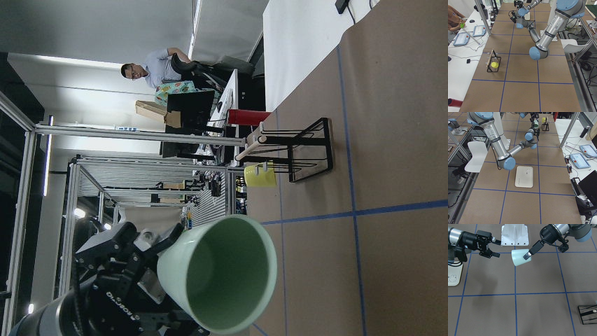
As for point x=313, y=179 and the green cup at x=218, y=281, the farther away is point x=313, y=179.
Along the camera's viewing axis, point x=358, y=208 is 67 centimeters out.
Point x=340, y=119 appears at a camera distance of 75 centimeters.
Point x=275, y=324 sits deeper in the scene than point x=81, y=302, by 78 centimeters.
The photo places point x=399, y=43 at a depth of 57 centimeters.
